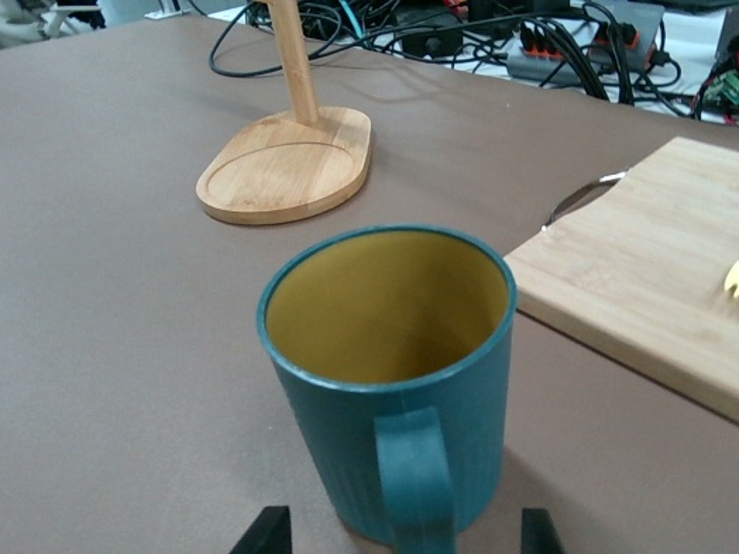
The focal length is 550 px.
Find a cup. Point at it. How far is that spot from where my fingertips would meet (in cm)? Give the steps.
Where the fingertips would meet: pixel (404, 550), depth ~ 16.4 cm
Cup: pixel (385, 323), depth ~ 22.7 cm
Forward = object depth - fingertip depth = 22.7 - 16.4 = 6.3 cm
Right of the fingertips ~ -1.2 cm
Down from the fingertips ~ -7.1 cm
Straight-line distance = sqrt(forward**2 + right**2 + down**2) = sqrt(6.3**2 + (-1.2)**2 + (-7.1)**2) = 9.6 cm
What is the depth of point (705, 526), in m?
0.211
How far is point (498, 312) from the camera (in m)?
0.186
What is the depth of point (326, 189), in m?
0.418
